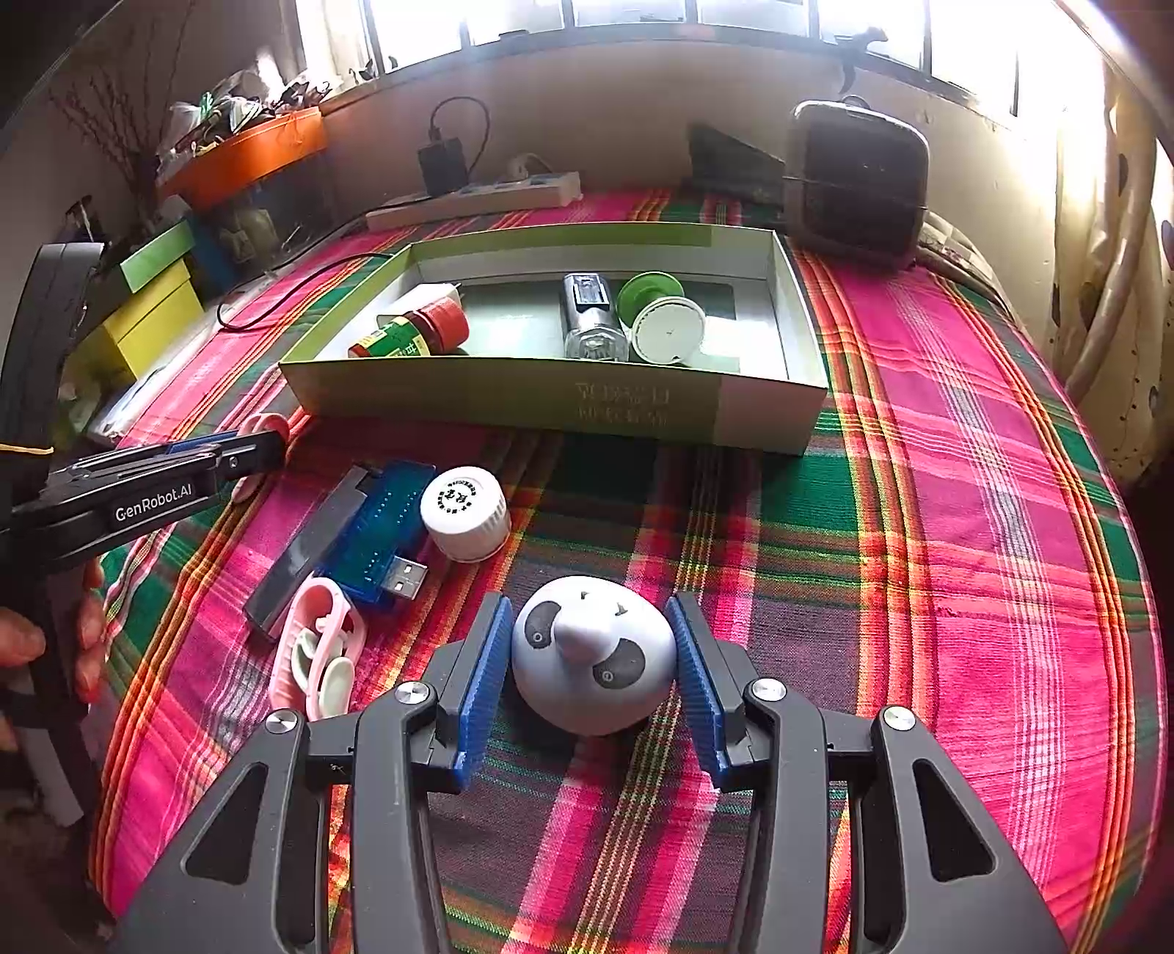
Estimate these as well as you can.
Q: Which is further off, the dark speaker-like box @ [855, 177] or the green cardboard tray @ [558, 404]?
A: the dark speaker-like box
Q: Looking at the white cap @ [467, 511], how wide is it?
A: 2.6 cm
Q: the white cap @ [467, 511] vs the green-and-white spool @ [661, 320], which is further away
A: the green-and-white spool
Q: Give me the range from the camera to the dark flat bar @ [305, 555].
A: 14.1 cm
